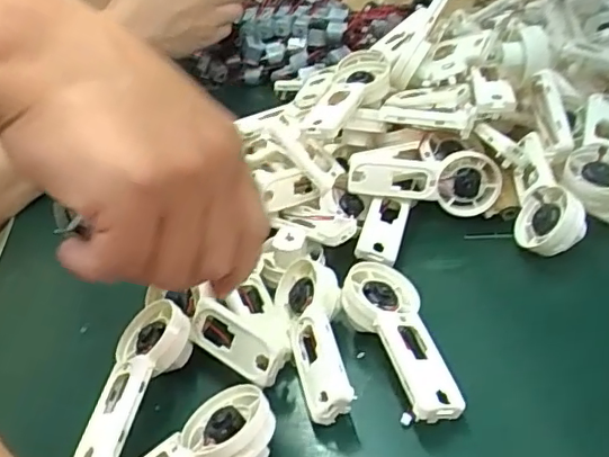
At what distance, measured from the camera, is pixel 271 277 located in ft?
1.271

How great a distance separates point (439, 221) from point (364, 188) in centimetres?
5.6

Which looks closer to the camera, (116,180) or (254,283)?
(116,180)

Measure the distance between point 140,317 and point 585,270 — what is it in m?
0.256

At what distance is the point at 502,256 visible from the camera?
395 millimetres

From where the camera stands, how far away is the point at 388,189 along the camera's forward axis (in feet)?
1.348

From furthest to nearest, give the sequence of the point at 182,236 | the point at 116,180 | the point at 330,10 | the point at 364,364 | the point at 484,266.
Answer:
the point at 330,10 > the point at 484,266 > the point at 364,364 > the point at 182,236 > the point at 116,180

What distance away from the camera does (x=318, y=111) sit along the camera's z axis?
40.7 cm

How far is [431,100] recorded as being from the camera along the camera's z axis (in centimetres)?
43.2

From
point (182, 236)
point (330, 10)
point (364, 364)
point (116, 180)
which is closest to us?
point (116, 180)

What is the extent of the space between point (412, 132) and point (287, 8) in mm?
325

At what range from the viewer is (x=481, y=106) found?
1.363ft

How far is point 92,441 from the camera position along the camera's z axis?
289 millimetres

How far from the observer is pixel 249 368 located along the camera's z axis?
320 mm

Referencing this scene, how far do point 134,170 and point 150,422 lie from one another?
15.6cm

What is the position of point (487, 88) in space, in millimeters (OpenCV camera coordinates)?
(119, -91, 425)

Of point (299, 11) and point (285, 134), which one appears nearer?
point (285, 134)

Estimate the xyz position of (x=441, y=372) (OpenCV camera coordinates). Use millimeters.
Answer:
(63, 66, 299)

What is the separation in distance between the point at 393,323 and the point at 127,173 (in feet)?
0.520

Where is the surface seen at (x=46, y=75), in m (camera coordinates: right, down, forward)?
(-0.086, -0.051, 0.218)

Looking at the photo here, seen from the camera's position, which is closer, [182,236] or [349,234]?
[182,236]

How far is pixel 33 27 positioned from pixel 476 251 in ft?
0.922

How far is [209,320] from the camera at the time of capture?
0.350m
